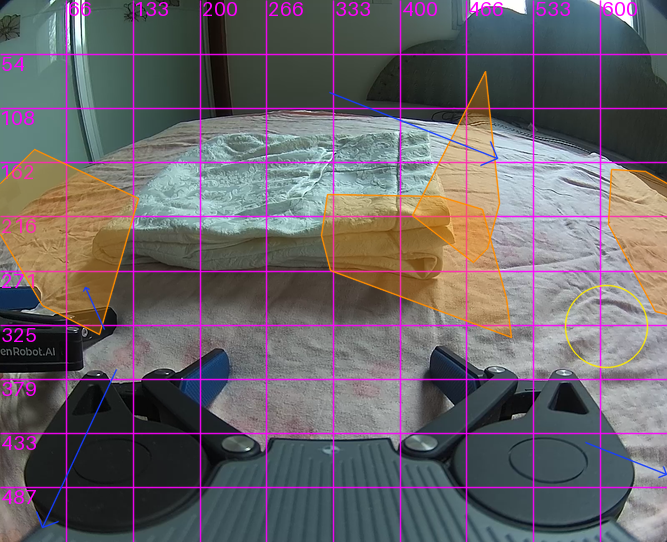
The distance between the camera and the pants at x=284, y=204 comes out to 207 mm.
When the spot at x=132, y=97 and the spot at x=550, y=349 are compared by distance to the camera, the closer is the spot at x=550, y=349.
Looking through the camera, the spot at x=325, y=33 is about 1093 mm away.
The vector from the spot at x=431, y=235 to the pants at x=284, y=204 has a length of 102 mm.
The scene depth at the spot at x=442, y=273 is 202 mm.
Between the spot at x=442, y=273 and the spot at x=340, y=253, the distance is 72 mm.
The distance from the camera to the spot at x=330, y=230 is 187 mm.
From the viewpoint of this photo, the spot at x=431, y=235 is 185 mm away.
